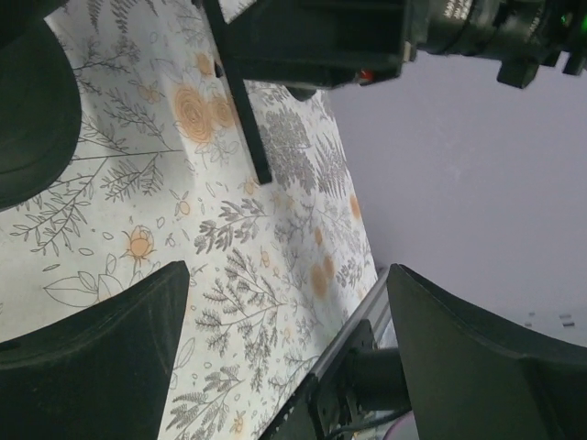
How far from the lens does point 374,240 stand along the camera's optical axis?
0.722 m

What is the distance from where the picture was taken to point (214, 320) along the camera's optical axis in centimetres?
26.1

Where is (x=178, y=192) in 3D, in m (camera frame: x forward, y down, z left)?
(0.259, -0.018, 0.075)

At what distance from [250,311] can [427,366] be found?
210 mm

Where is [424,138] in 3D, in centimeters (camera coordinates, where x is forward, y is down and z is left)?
(66.3, -13.7, -22.0)

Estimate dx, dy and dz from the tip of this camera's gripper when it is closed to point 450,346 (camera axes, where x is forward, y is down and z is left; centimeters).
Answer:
(-5.8, 0.9, -3.8)

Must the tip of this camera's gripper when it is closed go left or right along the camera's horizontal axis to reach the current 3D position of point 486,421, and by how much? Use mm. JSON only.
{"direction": "right", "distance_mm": 39}

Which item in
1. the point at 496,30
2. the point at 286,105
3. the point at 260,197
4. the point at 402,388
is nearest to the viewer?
the point at 496,30

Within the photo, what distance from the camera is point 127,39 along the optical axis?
0.248 m

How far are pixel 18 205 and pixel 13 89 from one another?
0.047 meters

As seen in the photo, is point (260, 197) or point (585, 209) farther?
point (585, 209)

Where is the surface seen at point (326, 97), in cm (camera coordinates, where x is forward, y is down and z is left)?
(61.0, -18.9, -5.0)

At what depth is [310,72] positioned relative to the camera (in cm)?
25.7

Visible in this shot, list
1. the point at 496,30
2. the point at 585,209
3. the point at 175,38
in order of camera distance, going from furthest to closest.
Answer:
the point at 585,209, the point at 175,38, the point at 496,30

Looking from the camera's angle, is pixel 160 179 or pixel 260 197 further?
pixel 260 197

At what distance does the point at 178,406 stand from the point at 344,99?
1.938 feet

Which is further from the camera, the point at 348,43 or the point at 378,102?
the point at 378,102

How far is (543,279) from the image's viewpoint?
62.9 centimetres

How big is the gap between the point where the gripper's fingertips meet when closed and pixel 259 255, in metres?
0.184

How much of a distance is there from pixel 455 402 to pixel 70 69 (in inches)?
8.18

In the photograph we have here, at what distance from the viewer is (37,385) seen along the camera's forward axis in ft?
0.202

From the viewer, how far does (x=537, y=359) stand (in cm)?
6.2

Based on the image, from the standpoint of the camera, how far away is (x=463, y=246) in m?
0.668

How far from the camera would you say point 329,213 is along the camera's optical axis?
509 millimetres

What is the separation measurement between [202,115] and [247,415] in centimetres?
22.1

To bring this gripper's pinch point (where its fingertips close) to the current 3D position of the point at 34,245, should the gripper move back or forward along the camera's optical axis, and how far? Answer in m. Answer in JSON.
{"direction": "forward", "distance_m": 0.019}

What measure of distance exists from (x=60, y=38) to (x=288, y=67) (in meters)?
0.126
